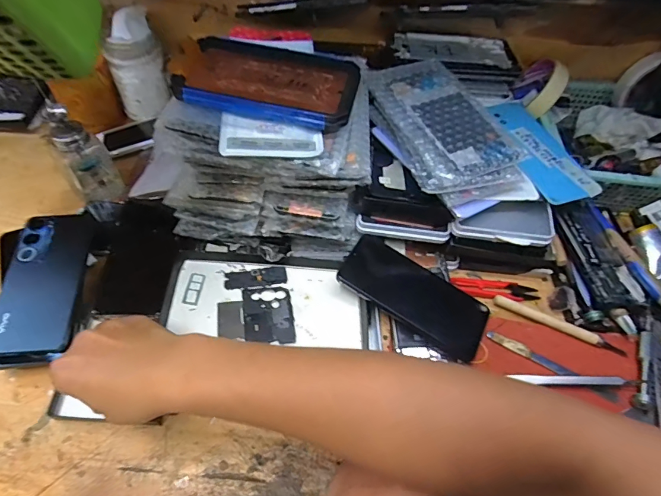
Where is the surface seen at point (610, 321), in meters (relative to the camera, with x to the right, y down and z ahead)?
(0.294, 0.080, 0.448)

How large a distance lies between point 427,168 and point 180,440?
34.4 centimetres

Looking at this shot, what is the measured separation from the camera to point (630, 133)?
0.564 meters

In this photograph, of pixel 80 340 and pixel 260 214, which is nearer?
pixel 80 340

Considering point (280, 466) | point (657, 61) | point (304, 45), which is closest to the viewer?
point (280, 466)

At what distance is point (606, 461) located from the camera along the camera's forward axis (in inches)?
7.97

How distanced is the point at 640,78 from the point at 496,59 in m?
0.193

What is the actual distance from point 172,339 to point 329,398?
0.425 ft

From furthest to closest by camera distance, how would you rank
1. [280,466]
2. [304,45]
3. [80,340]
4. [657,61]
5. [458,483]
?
[657,61] → [304,45] → [280,466] → [80,340] → [458,483]

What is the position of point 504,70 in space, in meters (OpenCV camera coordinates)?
(0.205, -0.209, 0.515)

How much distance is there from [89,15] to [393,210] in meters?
0.313

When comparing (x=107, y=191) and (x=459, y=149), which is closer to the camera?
(x=459, y=149)

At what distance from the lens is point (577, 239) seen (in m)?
0.475

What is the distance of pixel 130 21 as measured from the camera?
1.598 feet

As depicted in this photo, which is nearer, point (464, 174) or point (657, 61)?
point (464, 174)

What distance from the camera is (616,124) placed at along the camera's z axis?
0.572 metres

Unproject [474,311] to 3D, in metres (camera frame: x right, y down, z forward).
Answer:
(0.150, 0.068, 0.435)

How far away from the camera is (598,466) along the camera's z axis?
20.3cm

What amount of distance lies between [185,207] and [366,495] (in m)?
0.322

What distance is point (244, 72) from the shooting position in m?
0.411

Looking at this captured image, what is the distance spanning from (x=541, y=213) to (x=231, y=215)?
322mm

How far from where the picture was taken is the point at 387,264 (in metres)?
0.528

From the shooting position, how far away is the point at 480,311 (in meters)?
0.436
